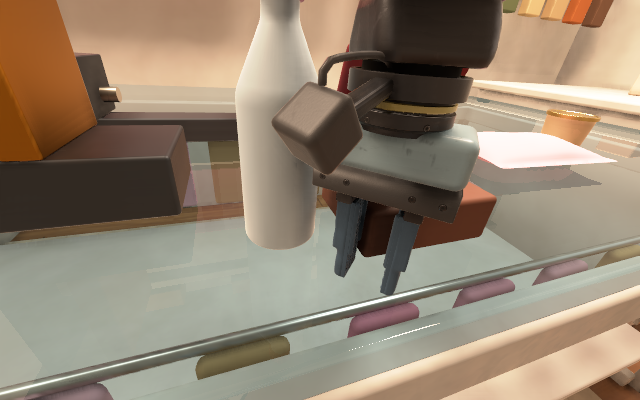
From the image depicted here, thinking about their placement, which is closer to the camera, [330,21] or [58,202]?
[58,202]

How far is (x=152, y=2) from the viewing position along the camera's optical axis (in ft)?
4.56

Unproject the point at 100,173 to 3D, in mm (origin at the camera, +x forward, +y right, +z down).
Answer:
(248, -206, -25)

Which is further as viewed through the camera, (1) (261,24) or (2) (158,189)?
(2) (158,189)

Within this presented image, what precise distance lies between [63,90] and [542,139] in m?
0.76

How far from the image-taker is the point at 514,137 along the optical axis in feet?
1.75

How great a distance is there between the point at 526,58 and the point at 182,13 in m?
2.71

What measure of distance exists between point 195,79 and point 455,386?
186.4 cm

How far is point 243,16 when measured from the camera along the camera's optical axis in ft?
5.05

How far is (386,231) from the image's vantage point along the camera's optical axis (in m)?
0.23

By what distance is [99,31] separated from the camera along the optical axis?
4.525 feet

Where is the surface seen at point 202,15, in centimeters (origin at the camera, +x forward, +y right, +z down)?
(148.0, -65.8, -103.3)

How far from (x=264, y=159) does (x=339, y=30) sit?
6.171ft

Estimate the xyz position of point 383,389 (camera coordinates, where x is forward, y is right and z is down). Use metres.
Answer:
(0.214, 0.051, 0.154)

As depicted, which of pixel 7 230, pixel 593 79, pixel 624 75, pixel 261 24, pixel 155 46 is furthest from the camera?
pixel 593 79

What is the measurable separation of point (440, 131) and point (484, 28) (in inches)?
1.93

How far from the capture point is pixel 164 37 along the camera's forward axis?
58.01 inches

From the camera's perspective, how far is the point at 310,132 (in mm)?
88

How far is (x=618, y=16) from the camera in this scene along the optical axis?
7.255ft

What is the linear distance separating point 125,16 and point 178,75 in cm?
33.9

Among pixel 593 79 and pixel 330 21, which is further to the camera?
pixel 593 79

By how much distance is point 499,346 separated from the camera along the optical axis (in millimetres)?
254

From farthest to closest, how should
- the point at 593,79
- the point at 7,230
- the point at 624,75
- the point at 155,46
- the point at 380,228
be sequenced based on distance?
the point at 593,79, the point at 624,75, the point at 155,46, the point at 7,230, the point at 380,228
